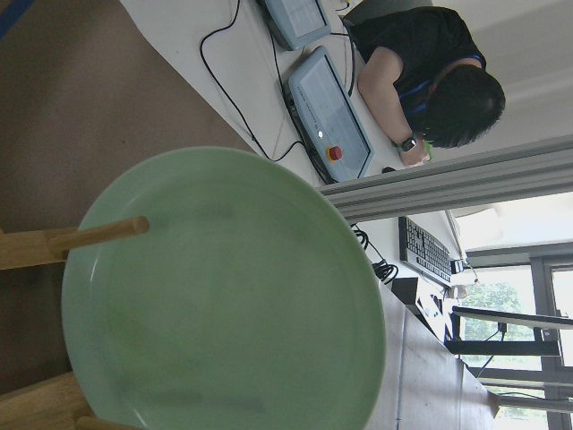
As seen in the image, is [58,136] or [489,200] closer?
[58,136]

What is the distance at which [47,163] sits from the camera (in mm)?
319

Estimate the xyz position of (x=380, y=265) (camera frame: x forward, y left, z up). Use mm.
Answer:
(899, -204, -106)

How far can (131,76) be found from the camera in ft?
1.303

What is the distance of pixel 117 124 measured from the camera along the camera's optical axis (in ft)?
1.237

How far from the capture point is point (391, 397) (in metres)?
0.769

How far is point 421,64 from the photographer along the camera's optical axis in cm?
120.0

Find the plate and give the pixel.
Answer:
(232, 296)

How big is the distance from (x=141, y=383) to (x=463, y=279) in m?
1.637

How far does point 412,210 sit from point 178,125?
29.8 centimetres

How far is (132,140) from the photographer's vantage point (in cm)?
38.8

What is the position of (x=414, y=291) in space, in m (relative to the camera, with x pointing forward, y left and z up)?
(1.069, -0.330, -0.192)

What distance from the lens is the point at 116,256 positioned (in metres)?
0.263

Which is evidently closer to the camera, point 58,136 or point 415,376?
point 58,136

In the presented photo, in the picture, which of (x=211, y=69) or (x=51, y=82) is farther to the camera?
(x=211, y=69)

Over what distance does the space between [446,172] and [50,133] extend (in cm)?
40.0

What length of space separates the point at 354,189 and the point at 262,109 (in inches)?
11.60

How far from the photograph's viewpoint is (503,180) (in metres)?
0.450
